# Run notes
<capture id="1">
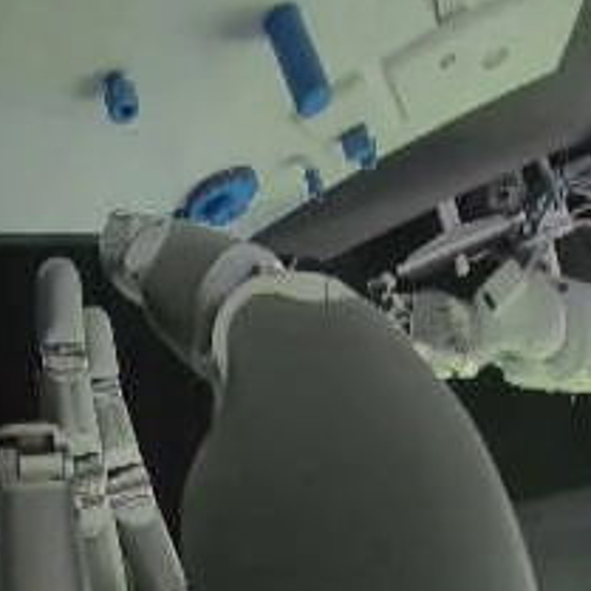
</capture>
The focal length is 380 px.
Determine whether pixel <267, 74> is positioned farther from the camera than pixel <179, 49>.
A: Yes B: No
A: Yes
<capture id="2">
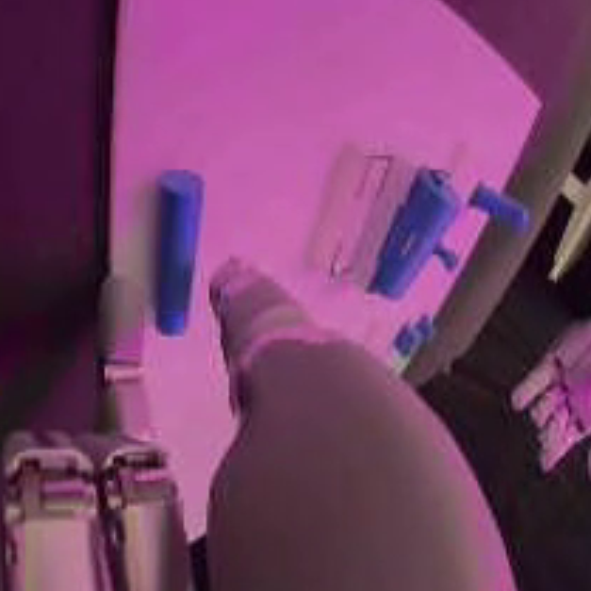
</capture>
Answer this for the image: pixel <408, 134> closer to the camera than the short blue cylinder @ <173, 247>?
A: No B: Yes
A: No
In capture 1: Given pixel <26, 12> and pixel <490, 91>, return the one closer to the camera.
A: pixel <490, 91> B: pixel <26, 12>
B: pixel <26, 12>
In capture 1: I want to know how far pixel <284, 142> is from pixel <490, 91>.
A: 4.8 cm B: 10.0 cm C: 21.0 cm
C: 21.0 cm
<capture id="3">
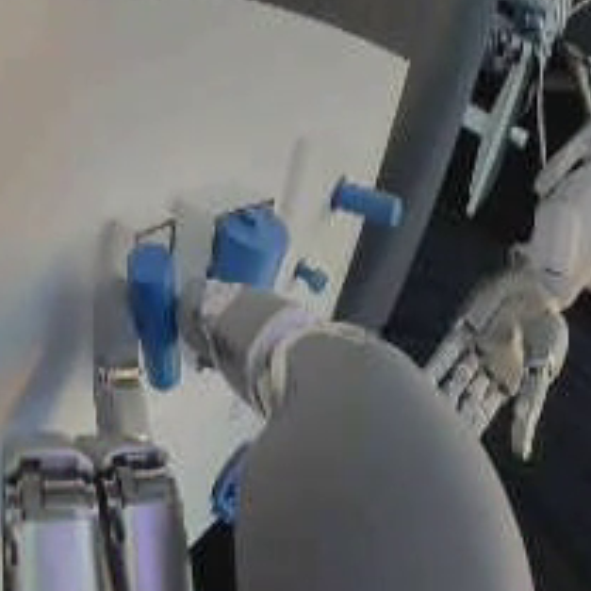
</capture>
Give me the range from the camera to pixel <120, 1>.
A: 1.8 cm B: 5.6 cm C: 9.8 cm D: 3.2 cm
C: 9.8 cm
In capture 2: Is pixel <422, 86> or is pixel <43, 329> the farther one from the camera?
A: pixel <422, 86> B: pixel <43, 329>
A: pixel <422, 86>
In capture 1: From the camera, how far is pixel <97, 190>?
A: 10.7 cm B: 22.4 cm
B: 22.4 cm
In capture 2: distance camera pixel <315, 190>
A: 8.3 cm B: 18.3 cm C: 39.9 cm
B: 18.3 cm
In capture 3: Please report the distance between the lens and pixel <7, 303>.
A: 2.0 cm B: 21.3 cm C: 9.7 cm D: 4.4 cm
C: 9.7 cm
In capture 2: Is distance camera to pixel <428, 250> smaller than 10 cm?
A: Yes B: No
B: No
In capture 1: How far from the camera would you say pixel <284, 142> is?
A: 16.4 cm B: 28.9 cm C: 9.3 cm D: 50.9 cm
B: 28.9 cm
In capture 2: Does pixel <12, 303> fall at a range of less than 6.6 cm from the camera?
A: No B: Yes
A: No
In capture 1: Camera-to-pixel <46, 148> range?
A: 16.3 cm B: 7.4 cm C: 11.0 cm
A: 16.3 cm
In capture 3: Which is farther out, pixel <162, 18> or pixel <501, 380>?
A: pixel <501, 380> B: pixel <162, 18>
A: pixel <501, 380>
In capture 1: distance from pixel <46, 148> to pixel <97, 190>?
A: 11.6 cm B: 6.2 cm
B: 6.2 cm
